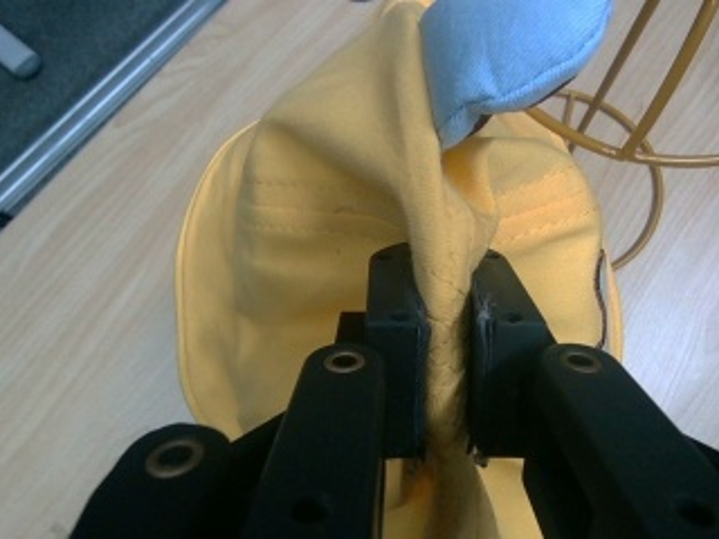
> please estimate depth for the blue ear located at (502, 52)
Answer in a sentence.
It's roughly 8.1 centimeters from the lens.
> How far away does the yellow cloth located at (317, 212) sit from the point where this was shot? Tell me briefly.
Estimated at 13.4 centimeters.
> how much further back is the point at (153, 362) compared to the point at (621, 427)
Tell me briefly.
Looks like 29.8 centimeters.
> please estimate depth for the point at (437, 463)
Answer in a sentence.
The point at (437, 463) sits about 8.9 centimeters away.
> Please compare the point at (558, 64) and the point at (621, 34) and say which is nearer to the camera. Answer in a sentence.
Pretty sure it's the point at (558, 64).
